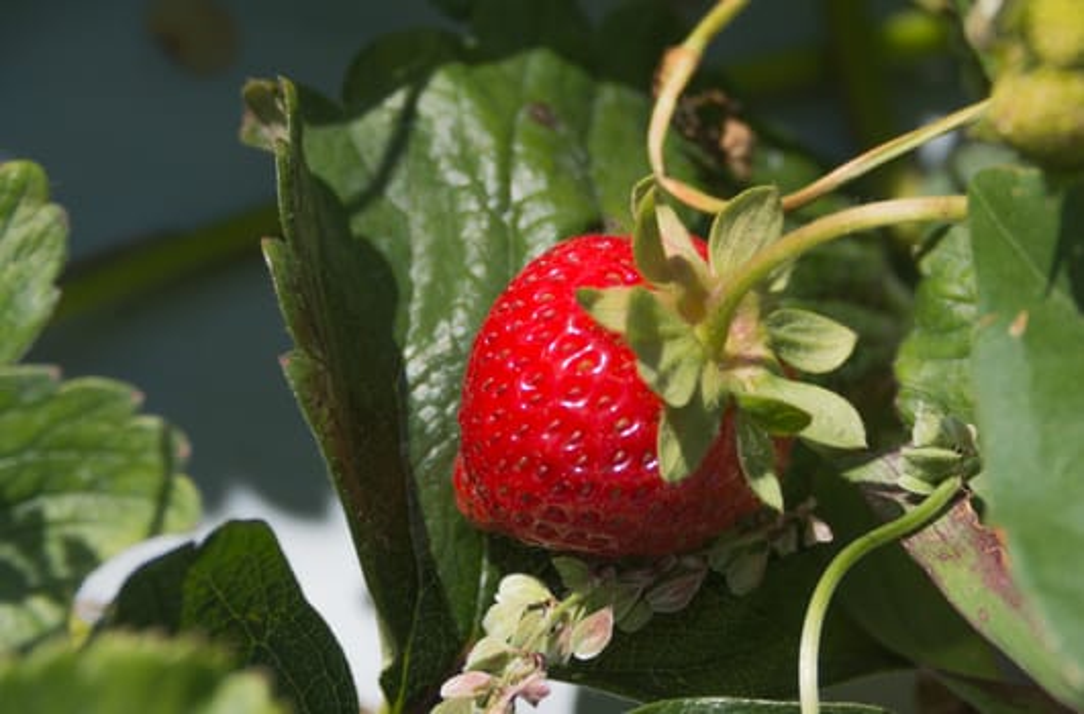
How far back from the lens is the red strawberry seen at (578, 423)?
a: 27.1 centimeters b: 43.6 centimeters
a
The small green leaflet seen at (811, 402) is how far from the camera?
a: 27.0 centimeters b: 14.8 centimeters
a
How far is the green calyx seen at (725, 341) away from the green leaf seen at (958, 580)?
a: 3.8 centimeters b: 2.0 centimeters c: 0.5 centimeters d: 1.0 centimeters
a
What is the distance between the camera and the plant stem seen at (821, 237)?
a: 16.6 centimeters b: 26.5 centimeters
b
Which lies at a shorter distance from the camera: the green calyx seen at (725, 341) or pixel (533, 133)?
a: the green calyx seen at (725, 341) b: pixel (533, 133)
a
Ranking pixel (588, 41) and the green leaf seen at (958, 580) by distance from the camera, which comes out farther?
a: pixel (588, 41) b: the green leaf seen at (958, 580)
a
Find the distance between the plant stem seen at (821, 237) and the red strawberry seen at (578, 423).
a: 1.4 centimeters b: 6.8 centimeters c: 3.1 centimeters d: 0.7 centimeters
c
